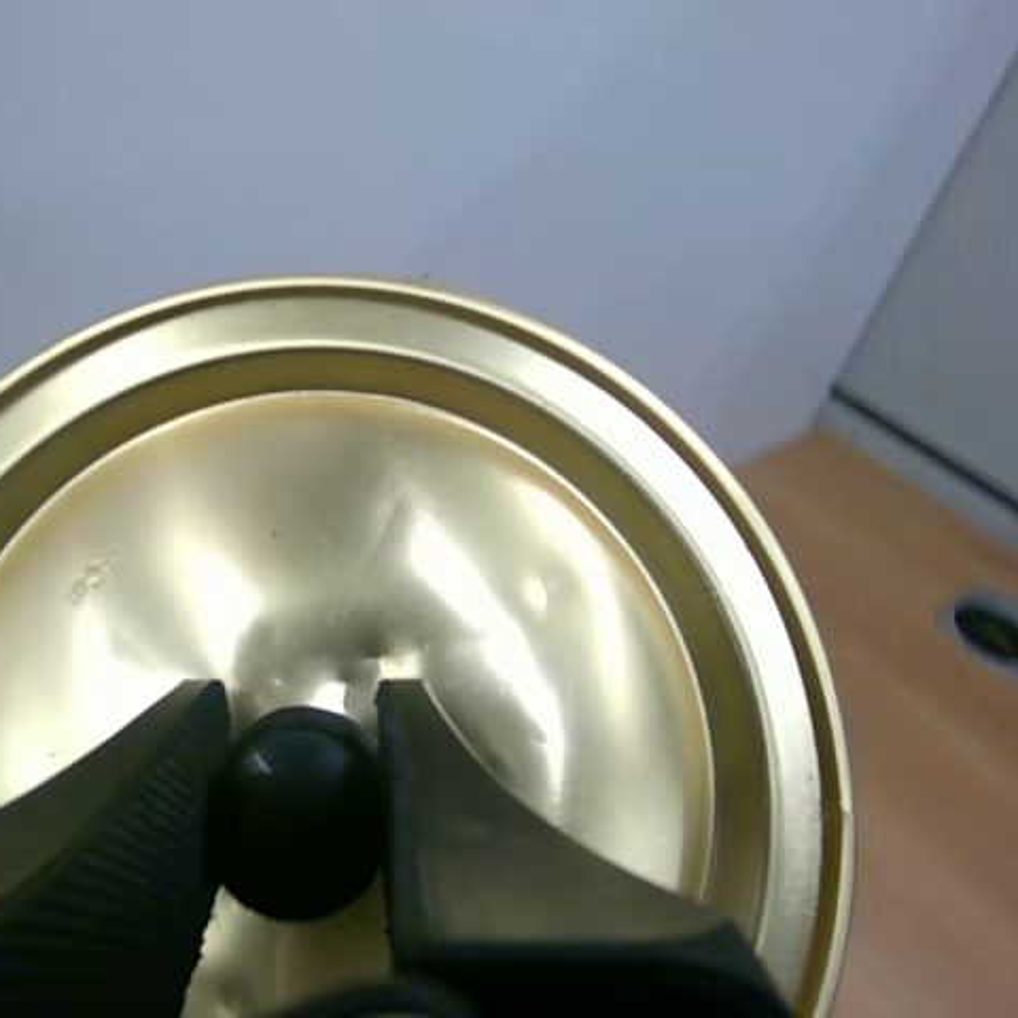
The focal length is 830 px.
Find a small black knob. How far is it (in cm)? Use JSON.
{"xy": [300, 783], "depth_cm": 11.5}
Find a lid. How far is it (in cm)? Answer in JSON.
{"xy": [285, 488], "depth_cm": 14.6}
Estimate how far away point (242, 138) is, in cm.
27.1
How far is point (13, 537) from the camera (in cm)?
14.8
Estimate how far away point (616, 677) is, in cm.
14.2
